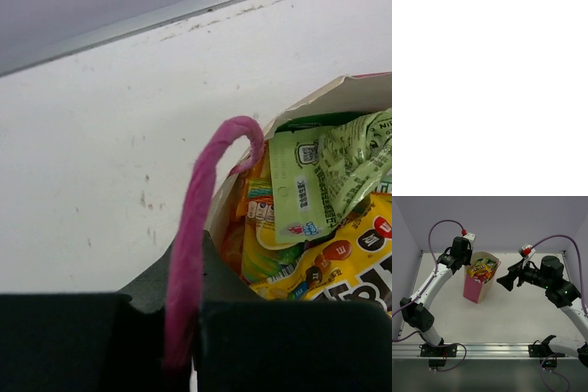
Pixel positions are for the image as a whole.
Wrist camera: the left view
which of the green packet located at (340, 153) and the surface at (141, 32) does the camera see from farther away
That would be the surface at (141, 32).
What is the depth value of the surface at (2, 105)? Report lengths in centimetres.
The camera is 48.2 centimetres from the surface at (2, 105).
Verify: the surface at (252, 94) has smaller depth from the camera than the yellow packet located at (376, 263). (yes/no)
No
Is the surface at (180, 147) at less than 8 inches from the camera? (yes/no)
No
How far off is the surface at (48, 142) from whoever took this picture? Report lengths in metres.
I'd say 0.462 metres.
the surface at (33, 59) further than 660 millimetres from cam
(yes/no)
No
